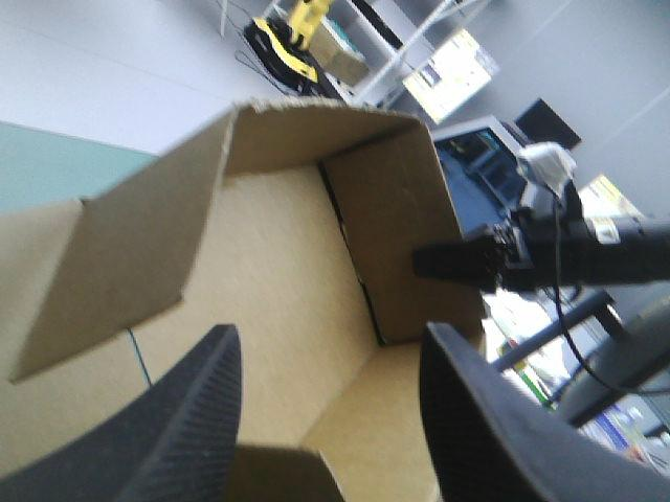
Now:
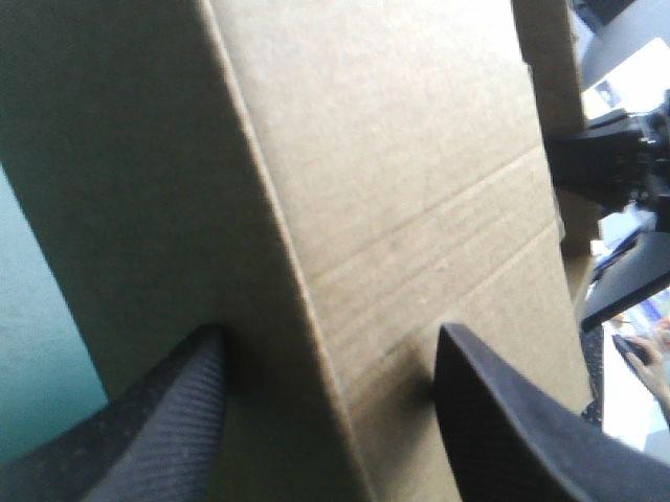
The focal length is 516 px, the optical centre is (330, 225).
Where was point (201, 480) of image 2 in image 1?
on the gripper
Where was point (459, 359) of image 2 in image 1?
on the gripper
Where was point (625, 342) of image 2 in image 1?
hidden
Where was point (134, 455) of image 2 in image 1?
on the gripper
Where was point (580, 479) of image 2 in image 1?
on the gripper
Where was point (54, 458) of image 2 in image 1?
on the gripper
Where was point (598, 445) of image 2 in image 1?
on the gripper
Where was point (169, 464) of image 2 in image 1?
on the gripper
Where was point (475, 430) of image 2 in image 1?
on the gripper
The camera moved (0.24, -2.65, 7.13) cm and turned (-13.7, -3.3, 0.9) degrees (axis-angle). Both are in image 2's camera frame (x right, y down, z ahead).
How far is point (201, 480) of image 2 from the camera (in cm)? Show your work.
In image 1: it moves with the camera, so can't triangulate
Depth by eye ≈ 10.0 cm
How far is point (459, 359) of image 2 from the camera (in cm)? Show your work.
In image 1: it moves with the camera, so can't triangulate
Depth by eye ≈ 10.2 cm
